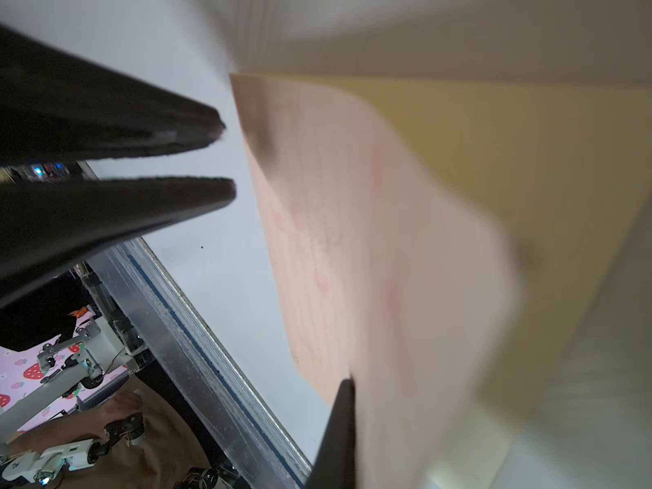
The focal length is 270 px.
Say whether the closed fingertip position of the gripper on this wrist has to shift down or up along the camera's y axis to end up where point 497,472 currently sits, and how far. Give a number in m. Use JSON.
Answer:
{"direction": "down", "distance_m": 0.019}

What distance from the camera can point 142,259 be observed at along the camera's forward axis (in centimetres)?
25.1

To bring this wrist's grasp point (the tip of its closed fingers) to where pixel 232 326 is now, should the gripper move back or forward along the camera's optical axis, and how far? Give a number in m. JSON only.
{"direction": "forward", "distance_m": 0.091}

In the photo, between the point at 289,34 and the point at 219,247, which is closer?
the point at 289,34

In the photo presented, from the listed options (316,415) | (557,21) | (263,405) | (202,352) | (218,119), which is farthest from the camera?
(202,352)

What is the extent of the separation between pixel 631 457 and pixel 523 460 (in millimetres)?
27

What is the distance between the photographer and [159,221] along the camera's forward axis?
0.251 ft

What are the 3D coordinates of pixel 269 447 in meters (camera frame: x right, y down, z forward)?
(-0.053, 0.180, 0.269)

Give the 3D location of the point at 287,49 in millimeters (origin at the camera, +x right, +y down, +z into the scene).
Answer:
(-9, -43, 65)

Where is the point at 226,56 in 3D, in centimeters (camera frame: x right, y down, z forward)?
(-2.8, -4.9, 7.9)

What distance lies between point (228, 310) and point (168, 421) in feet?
2.723

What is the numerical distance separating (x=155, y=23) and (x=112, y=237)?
71 mm

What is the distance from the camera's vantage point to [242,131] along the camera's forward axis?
0.299 feet

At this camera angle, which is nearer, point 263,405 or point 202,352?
point 263,405

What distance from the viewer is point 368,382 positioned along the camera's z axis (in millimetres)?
109

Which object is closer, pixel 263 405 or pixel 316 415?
pixel 316 415

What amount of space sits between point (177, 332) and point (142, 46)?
24.5 centimetres

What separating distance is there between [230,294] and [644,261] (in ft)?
0.535

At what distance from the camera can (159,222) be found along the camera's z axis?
77 millimetres

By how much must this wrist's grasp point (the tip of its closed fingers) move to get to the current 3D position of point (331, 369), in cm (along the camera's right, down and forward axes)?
(-0.6, 0.3, 2.9)

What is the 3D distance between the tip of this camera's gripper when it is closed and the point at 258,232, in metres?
0.067

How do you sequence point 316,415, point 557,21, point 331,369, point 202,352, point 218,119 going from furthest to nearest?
point 202,352
point 316,415
point 331,369
point 218,119
point 557,21

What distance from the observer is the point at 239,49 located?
0.075 m

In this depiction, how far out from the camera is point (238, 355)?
0.209 m

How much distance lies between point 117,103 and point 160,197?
23mm

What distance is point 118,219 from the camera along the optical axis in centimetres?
6.7

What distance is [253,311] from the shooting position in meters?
0.153
